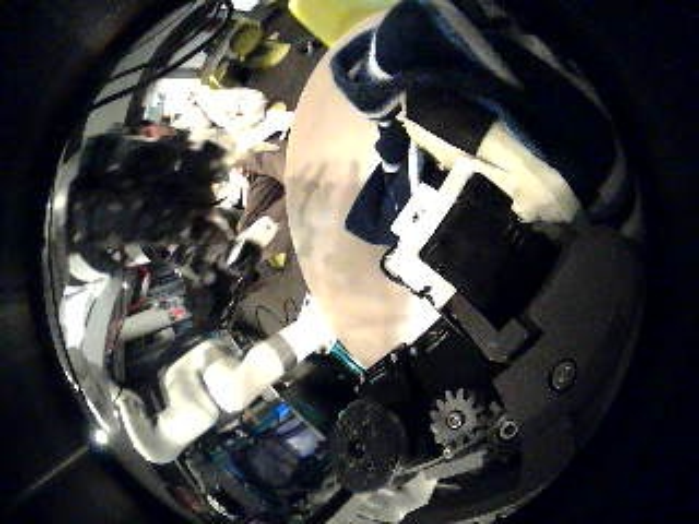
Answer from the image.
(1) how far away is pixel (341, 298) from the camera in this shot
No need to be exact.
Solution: 30 centimeters
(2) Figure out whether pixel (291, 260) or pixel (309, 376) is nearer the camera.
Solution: Pixel (309, 376)
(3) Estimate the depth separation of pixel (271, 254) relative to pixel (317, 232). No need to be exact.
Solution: 24 centimeters
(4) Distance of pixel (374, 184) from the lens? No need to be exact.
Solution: 18 centimeters
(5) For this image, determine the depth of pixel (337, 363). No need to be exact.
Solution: 46 centimeters
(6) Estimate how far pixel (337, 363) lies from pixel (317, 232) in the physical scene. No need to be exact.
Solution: 41 centimeters
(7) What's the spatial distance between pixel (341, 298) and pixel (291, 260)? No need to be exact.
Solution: 145 centimeters
